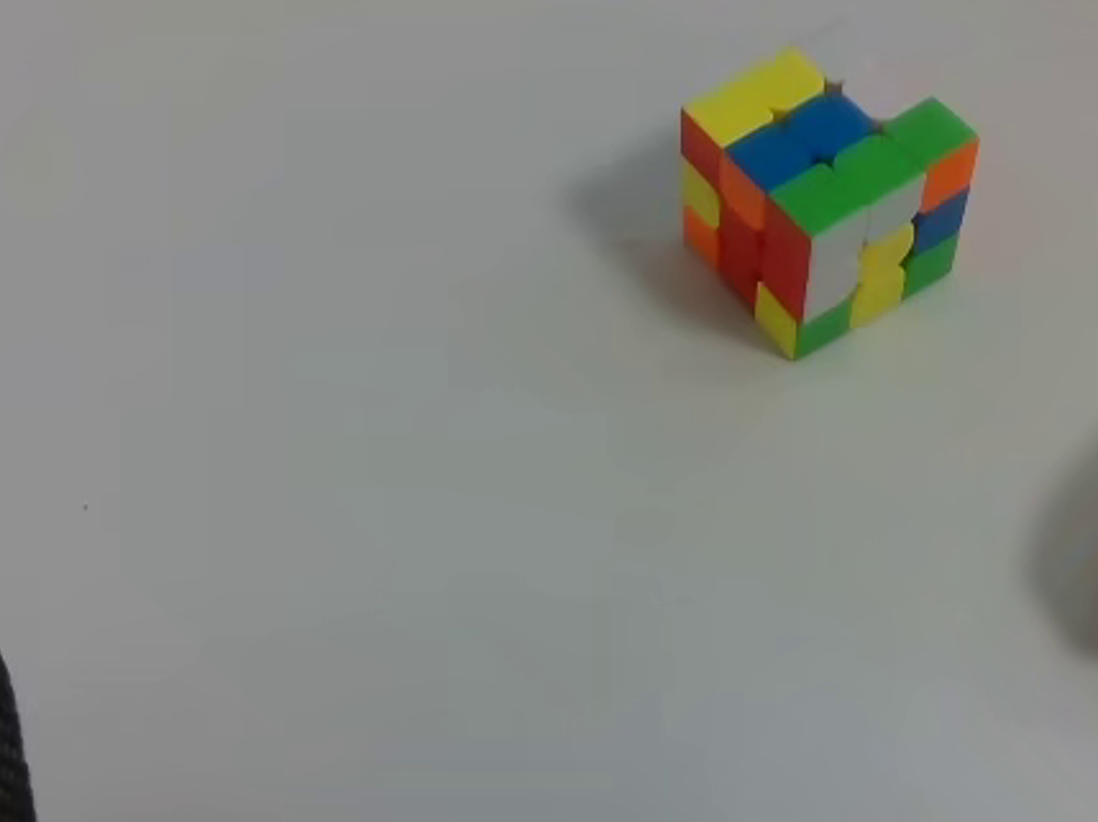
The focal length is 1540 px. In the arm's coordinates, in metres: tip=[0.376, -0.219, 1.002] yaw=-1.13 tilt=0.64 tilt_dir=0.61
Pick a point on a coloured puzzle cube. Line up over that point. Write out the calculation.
Coloured puzzle cube: pixel (822, 221)
Going straight down, the gripper lands at: (745, 757)
Error right in the picture ≈ 0.018 m
Error up in the picture ≈ 0.102 m
Picture right, in the arm's axes = (cos(yaw), sin(yaw)) = (cos(-1.13), sin(-1.13)) = (0.427, -0.904)
Picture up, in the arm's axes = (-sin(yaw), cos(yaw)) = (0.904, 0.427)
Move = error right * picture right + error up * picture up = 0.018 * (0.427, -0.904) + 0.102 * (0.904, 0.427) = (0.100, 0.027) m
Goal = tip + move = (0.376, -0.219) + (0.100, 0.027) = (0.476, -0.192) m
Length of the move = sqrt(0.100^2 + 0.027^2) = 0.104 m
Already lined up (within 0.02 m)? 0.104 >= 0.02, so no
